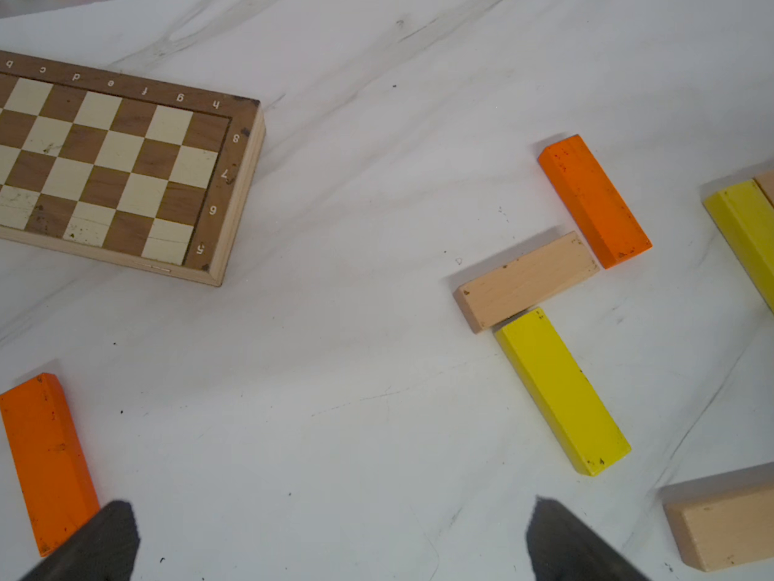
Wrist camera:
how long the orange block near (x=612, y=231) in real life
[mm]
about 87 millimeters

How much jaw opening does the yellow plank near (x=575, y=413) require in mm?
about 32 millimeters

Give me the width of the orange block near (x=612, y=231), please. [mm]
about 33 millimeters

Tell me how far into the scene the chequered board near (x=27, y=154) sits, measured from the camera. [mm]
about 270 millimeters

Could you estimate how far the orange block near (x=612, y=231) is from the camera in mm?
about 272 millimeters

